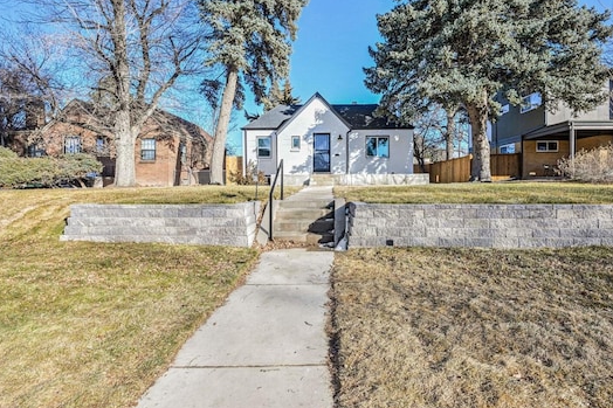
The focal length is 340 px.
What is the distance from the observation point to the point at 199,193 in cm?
880

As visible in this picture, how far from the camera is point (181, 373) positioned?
256 cm

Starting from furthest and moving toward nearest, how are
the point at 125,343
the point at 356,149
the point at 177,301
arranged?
the point at 356,149
the point at 177,301
the point at 125,343

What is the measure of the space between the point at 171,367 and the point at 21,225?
6.38 m

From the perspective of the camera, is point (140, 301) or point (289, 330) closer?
point (289, 330)

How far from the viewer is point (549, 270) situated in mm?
4317

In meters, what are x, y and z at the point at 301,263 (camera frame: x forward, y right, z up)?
(5.10, -0.06, -0.87)

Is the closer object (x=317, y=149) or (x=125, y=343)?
(x=125, y=343)

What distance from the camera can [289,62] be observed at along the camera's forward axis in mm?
17659

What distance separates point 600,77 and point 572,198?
35.0 feet

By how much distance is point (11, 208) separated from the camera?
7695 millimetres

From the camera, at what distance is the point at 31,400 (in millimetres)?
2276

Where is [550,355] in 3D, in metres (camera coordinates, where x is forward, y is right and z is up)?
(2.40, 1.76, -1.09)

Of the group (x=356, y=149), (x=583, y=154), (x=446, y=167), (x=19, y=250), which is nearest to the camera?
(x=19, y=250)

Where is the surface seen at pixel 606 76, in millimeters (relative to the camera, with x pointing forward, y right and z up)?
(12692, 12091, 5123)

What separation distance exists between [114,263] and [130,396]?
3302mm

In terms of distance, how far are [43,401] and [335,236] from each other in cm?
435

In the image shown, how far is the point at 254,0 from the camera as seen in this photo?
14996mm

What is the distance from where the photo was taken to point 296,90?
33.7 metres

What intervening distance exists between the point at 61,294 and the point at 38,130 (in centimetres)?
1595

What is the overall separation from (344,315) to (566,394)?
1764 millimetres

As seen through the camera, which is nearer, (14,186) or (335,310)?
(335,310)

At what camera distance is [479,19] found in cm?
1161
